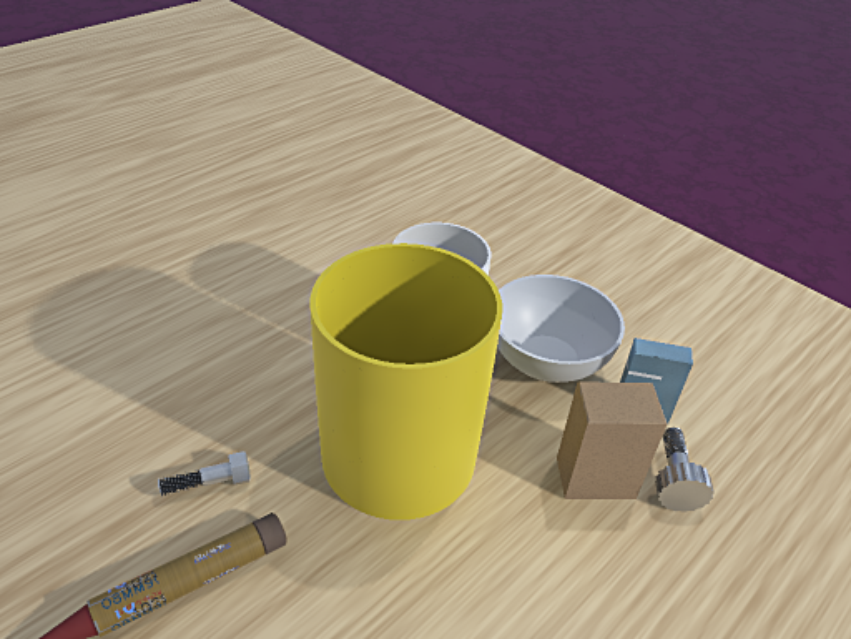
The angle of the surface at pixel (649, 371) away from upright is 0°.
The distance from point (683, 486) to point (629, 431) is 5.2 cm.
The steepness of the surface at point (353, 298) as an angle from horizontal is 90°.
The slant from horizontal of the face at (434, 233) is 89°.
